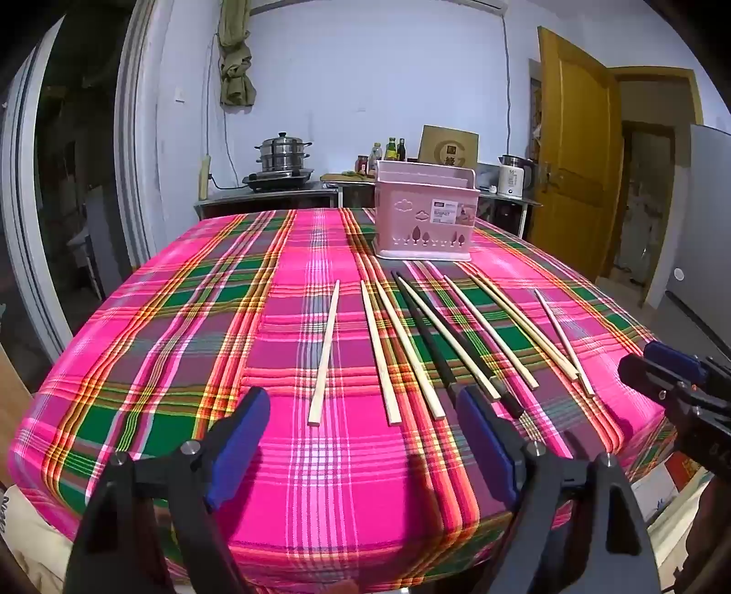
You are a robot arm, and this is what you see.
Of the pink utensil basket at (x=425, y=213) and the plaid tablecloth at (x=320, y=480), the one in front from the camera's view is the plaid tablecloth.
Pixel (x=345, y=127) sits 57 inches from the camera.
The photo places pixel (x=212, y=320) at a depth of 10 inches.
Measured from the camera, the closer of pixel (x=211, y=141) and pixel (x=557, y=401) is pixel (x=557, y=401).
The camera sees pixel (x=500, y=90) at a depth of 49 inches.
